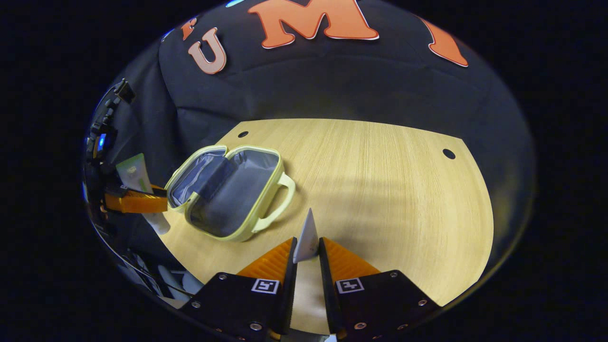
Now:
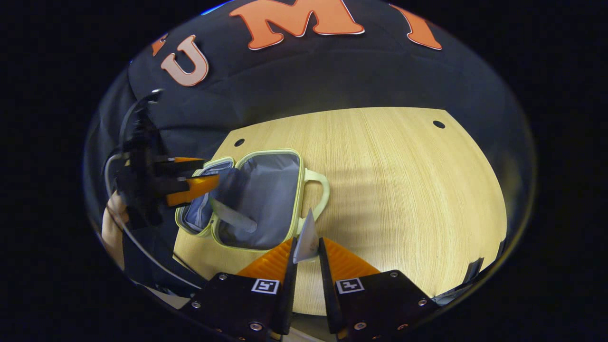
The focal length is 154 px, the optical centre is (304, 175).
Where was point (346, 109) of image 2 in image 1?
[353, 120]
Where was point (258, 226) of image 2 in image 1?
[225, 215]
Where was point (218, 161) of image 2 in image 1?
[216, 148]
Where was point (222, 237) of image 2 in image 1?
[192, 216]
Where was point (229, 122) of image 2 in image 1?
[239, 113]
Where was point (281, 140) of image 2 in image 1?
[278, 140]
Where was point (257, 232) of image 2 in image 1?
[223, 221]
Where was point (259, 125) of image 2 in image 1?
[266, 121]
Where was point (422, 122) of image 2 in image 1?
[431, 148]
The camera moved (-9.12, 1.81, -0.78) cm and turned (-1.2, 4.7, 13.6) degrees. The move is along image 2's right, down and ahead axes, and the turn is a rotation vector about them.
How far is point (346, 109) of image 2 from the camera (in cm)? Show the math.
Same point in image 1: (353, 120)
Lens distortion: too large to triangulate
Depth by eye ≈ 57.4 cm
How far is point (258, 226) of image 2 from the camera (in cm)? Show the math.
Same point in image 1: (225, 215)
Lens distortion: too large to triangulate
Depth by eye ≈ 35.4 cm
